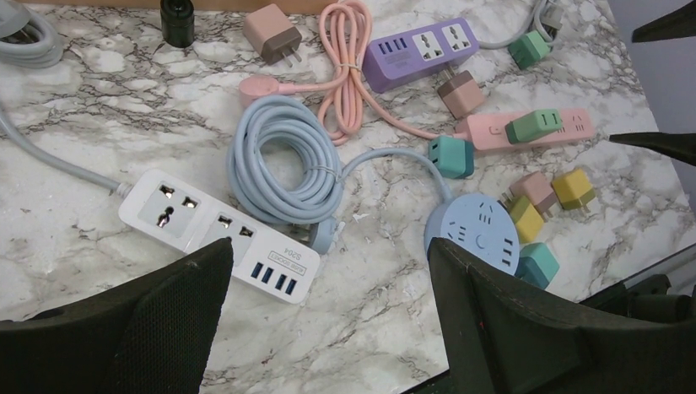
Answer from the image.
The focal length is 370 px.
[request] distance point (344, 194) and point (394, 59)
Use inches. Roughly is fine.
[reply] About 6 in.
[request] Where along the depth axis is point (257, 251), counting from the camera? Use inches. Roughly is fine.
[reply] About 12 in.
[request] Distance, point (673, 232) to point (56, 101)? Use inches. Roughly is fine.
[reply] About 33 in.
[request] I'd like the distance from the camera to point (170, 87). Use inches. Roughly is fine.
[reply] About 13 in.
[request] Compute the norm of the vector from point (170, 87) to point (456, 309). Use inches. Roughly is fine.
[reply] About 13 in.
[request] what is distance of point (456, 309) to the camera
Use inches. Roughly is fine.
[reply] About 4 in.
[request] Which of the two, point (673, 232) or point (344, 194), is further from the camera?
[reply] Point (673, 232).
[request] What depth would a depth sensor at the camera report for point (56, 101)? Use inches. Roughly is fine.
[reply] About 12 in.
